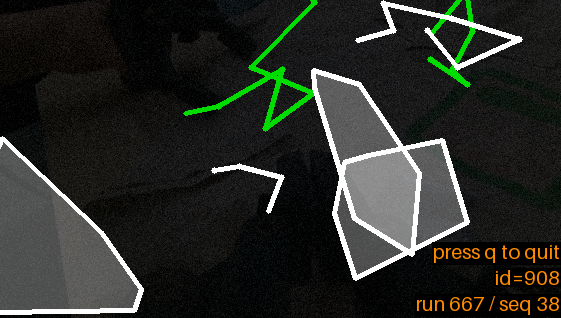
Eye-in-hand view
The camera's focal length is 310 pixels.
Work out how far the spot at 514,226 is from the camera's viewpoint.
15.5 centimeters
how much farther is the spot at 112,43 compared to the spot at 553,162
9.1 centimeters
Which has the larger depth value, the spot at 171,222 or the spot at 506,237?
The spot at 171,222
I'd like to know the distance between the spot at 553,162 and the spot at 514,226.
5.3 centimeters
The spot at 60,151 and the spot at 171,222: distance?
17.2 centimeters
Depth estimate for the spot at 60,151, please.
29.0 centimeters
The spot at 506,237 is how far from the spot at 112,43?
31.4 centimeters
